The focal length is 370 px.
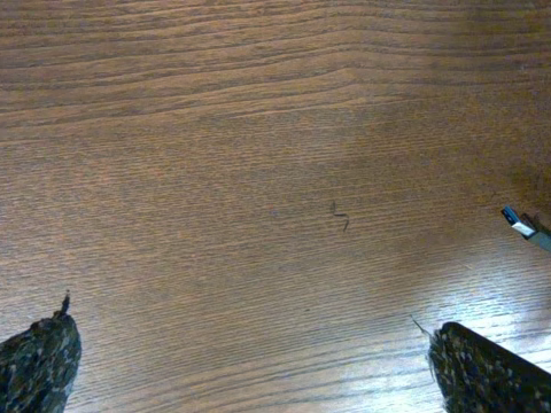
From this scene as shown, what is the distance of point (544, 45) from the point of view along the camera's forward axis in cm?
19.8

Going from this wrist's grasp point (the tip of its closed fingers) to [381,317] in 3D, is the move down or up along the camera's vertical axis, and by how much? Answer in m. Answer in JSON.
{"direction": "down", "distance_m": 0.027}

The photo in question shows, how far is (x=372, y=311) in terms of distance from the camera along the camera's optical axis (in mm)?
206

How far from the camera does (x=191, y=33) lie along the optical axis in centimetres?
16.8

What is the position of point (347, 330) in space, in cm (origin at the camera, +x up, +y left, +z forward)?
(-6.8, -3.9, 20.6)

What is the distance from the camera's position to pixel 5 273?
0.171m

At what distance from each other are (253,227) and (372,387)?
118 millimetres

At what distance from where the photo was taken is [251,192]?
18.4 centimetres

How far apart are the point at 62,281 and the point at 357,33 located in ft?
0.610

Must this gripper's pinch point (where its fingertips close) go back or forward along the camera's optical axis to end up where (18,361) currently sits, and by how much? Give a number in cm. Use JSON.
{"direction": "back", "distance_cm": 2.6}

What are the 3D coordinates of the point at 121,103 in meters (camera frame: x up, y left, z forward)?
(0.047, 0.070, 0.168)

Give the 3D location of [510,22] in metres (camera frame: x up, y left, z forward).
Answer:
(0.094, -0.120, 0.193)

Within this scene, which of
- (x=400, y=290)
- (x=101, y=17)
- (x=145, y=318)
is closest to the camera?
(x=101, y=17)

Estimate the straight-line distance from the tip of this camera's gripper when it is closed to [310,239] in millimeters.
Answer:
102

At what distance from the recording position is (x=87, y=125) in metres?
0.167

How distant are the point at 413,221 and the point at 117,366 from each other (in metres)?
0.172

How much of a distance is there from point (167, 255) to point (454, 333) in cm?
13.3

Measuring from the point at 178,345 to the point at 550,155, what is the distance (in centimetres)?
22.7

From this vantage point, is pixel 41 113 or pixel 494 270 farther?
pixel 494 270

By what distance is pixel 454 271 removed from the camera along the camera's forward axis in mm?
211

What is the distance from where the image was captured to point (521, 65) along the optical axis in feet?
0.648

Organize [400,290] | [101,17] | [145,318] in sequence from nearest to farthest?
[101,17] < [145,318] < [400,290]

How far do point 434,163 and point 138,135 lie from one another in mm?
150

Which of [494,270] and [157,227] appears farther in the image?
[494,270]

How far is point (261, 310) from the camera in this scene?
19.5 cm

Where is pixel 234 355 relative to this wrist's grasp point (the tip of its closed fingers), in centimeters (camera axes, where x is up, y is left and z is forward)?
(-4.5, 1.8, 10.2)

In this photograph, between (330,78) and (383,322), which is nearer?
(330,78)
